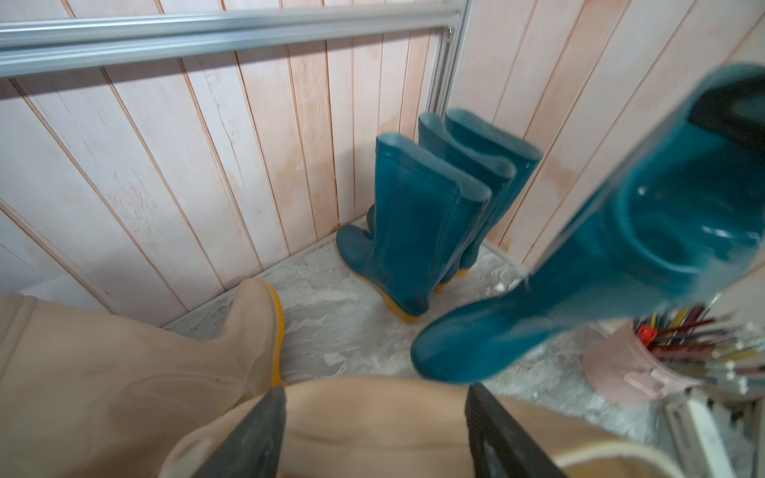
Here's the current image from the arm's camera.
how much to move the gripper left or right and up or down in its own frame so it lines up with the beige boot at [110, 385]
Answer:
left by 0.221m / down by 0.110m
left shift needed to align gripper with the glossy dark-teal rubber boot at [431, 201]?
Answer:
nope
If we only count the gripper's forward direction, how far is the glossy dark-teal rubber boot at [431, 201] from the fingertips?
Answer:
0.251m
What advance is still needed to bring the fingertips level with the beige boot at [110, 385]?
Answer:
0.086m
